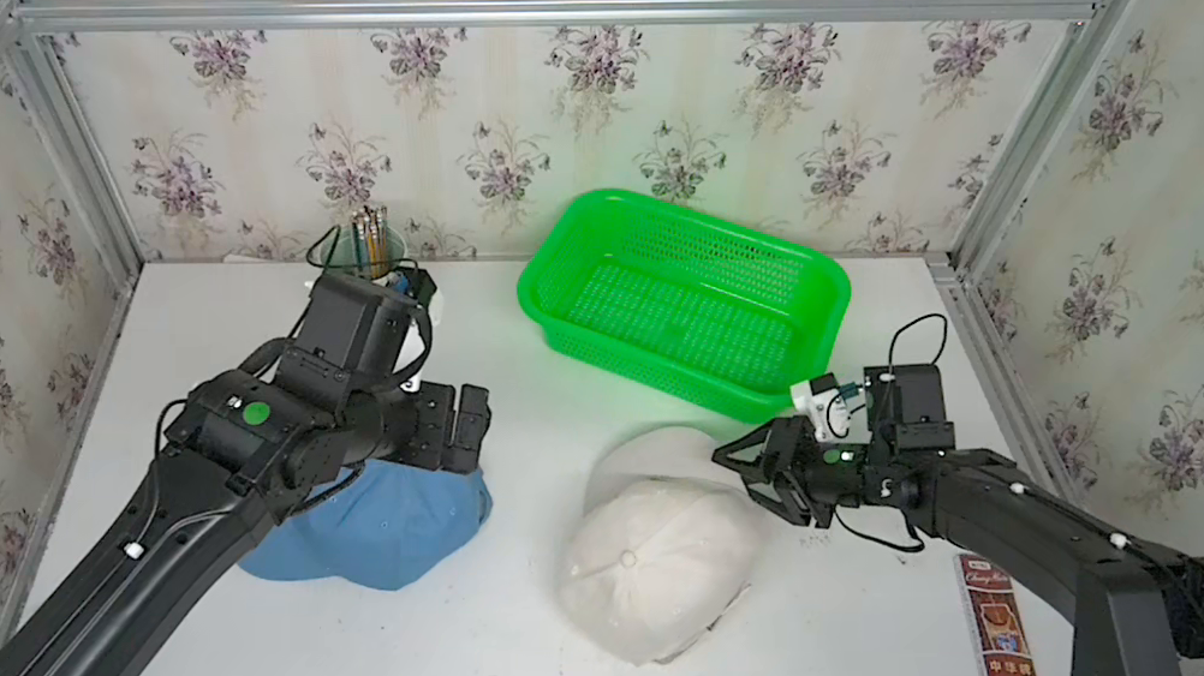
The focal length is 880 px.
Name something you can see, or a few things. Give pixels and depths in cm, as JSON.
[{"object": "bundle of coloured pencils", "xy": [370, 226], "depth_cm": 102.2}]
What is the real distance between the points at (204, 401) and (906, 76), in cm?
93.9
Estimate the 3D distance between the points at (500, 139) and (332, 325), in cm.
65.4
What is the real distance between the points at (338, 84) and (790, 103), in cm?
56.2
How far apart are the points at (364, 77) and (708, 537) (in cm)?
67.1
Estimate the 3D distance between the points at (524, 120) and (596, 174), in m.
0.12
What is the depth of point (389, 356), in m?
0.57
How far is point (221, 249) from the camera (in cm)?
123.8
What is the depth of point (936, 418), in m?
0.74
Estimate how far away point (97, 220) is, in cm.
115.7
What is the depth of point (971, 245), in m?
1.24
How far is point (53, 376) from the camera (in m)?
1.07
